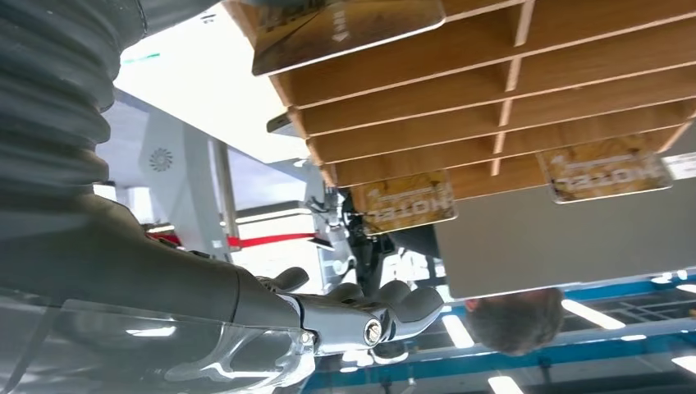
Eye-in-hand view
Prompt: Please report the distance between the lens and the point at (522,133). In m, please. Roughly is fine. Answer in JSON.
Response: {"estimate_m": 0.19}

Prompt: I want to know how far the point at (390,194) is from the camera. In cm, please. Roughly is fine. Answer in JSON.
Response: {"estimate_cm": 21}

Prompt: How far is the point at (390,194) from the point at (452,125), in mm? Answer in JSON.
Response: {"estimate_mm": 53}

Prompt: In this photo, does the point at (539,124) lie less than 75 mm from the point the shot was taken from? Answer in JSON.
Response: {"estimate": false}

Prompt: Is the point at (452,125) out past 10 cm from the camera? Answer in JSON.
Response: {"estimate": true}

